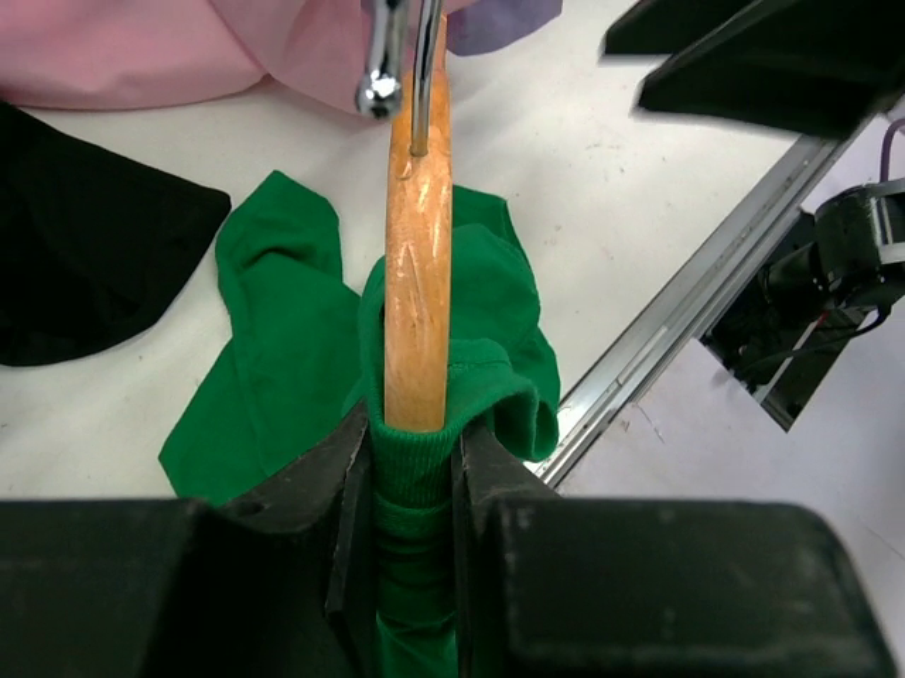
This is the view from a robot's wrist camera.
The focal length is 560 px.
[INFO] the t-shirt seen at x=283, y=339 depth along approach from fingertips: 184 mm.
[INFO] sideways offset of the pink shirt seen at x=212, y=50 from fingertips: 182 mm left.
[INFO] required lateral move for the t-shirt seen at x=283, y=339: Left.
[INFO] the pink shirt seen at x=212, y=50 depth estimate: 442 mm.
